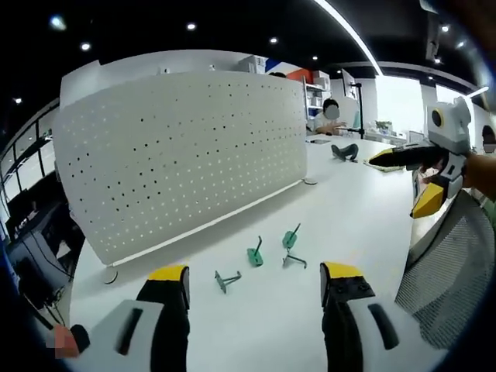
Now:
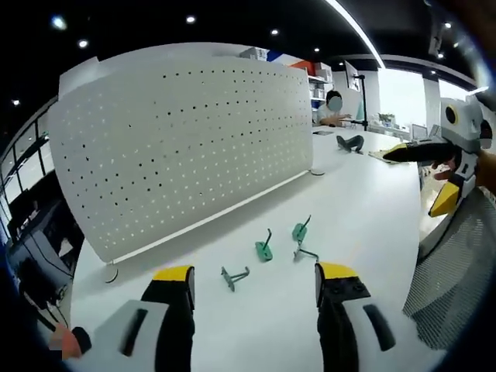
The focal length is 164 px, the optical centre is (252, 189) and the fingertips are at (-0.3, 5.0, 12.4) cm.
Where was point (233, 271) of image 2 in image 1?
[226, 275]
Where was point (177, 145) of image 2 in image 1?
[176, 155]
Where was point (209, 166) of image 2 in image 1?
[205, 176]
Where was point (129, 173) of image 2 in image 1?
[130, 182]
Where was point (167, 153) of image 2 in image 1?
[166, 163]
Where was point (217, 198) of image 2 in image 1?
[212, 207]
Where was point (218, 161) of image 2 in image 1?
[213, 172]
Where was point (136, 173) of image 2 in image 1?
[137, 182]
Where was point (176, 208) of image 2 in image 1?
[174, 215]
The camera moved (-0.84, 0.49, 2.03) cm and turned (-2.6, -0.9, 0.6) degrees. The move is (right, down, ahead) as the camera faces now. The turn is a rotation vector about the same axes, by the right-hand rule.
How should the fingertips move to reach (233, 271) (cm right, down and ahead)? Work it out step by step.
Match in image 1: (226, 275)
Lens distortion: too large to triangulate
Estimated depth ≈ 24.6 cm
Right of the camera ≈ -3.0 cm
Down from the camera ≈ 13.6 cm
Offset = (right, down, depth) − fingertips = (-3.0, 13.6, 24.6) − (-0.3, 5.0, 12.4) = (-2.7, 8.6, 12.2) cm
Is that point where the fingertips would close? no
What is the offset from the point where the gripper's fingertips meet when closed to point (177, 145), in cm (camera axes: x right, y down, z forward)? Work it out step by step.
Match in image 1: (176, 155)
Lens distortion: small
With the camera's turn undone = (176, 155) rotated by (2.6, 0.9, -0.6) degrees = (178, 148)
Shift in y = 148 − 145 = 3 px, too small to triangulate
Estimated depth ≈ 28.5 cm
Right of the camera ≈ -14.3 cm
Down from the camera ≈ -8.6 cm
Offset = (right, down, depth) − fingertips = (-14.3, -8.6, 28.5) − (-0.3, 5.0, 12.4) = (-14.0, -13.6, 16.1) cm
Is that point where the fingertips would close? no
